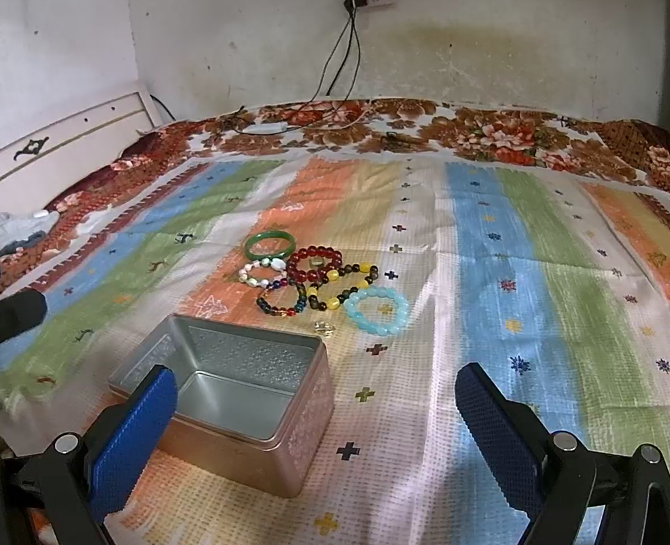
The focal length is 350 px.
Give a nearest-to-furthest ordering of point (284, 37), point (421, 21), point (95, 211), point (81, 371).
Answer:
1. point (81, 371)
2. point (95, 211)
3. point (421, 21)
4. point (284, 37)

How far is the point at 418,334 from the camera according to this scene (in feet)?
1.08

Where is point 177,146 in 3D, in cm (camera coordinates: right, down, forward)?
(-52.6, -42.7, 104.1)

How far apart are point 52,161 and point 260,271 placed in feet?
3.11

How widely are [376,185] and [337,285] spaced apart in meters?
0.31

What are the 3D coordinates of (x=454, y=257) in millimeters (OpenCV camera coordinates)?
(153, -19, 429)

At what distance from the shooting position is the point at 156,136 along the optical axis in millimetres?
1103

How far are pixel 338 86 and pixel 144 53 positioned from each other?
34.00 inches

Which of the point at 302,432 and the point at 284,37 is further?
the point at 284,37

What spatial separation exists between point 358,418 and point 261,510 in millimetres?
101

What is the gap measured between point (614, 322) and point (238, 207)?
618mm

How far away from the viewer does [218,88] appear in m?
1.16

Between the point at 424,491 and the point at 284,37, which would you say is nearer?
the point at 424,491

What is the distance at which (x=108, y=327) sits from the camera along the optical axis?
35.1 centimetres

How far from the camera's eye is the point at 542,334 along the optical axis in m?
0.31

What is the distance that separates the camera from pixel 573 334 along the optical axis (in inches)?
11.98

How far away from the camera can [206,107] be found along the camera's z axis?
121.5cm

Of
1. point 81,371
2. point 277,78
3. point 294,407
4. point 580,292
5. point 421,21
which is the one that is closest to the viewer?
point 294,407

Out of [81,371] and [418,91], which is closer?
[81,371]

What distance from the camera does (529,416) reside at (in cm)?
7.8

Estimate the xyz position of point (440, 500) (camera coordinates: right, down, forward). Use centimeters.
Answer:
(7.2, 15.2, 19.0)

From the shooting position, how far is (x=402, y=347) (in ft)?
1.03

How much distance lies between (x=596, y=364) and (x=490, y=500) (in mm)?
184
